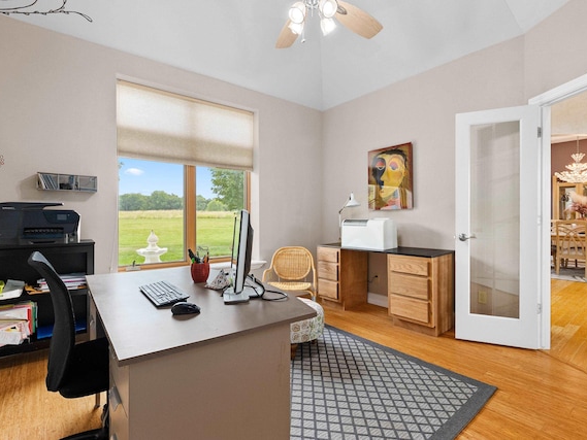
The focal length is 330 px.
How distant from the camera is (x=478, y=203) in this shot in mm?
3036

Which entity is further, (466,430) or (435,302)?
(435,302)

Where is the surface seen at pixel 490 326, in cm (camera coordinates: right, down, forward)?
(177, 95, 290)

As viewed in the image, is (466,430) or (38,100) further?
(38,100)

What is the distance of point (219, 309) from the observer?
1.45 meters

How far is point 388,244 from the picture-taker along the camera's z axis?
3.57 meters

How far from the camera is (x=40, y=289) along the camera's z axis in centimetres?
268

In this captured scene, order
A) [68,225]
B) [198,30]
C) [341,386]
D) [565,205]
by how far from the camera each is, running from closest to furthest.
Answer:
1. [341,386]
2. [68,225]
3. [198,30]
4. [565,205]

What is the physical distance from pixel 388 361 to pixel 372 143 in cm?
264

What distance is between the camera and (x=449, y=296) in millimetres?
3254

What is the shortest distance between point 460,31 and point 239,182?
9.56 feet

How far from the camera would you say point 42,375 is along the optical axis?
2.48 m

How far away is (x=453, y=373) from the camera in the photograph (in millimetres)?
2375

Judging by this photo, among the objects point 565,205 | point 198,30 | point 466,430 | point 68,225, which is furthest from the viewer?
point 565,205

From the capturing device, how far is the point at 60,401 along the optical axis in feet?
7.05

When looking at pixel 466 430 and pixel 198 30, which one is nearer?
pixel 466 430

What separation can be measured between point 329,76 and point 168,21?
2.04 metres

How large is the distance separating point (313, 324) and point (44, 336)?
211 cm

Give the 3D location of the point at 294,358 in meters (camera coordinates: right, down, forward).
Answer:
(0.01, 1.13, 2.70)

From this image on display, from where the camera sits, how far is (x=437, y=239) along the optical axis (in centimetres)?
356

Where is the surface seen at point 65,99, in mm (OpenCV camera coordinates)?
(-2010, -1066, 2984)

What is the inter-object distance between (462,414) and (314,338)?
1.18 metres

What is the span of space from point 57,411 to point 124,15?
3.18m
